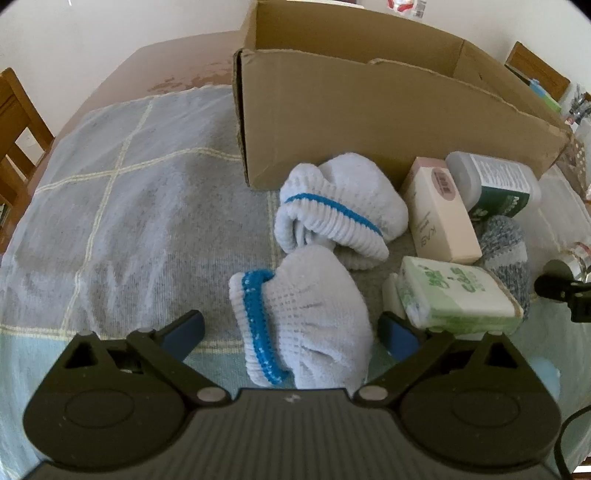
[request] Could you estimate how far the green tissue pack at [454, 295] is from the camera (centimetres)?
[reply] 10.8 centimeters
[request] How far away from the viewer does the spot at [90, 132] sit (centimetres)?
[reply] 24.4 centimeters
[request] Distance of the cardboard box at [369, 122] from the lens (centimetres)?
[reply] 14.5 centimeters
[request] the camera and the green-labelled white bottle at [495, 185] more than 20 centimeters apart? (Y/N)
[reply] N
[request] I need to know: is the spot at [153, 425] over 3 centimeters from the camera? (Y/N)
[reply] Y
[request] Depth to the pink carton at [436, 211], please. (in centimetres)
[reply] 15.0 centimeters
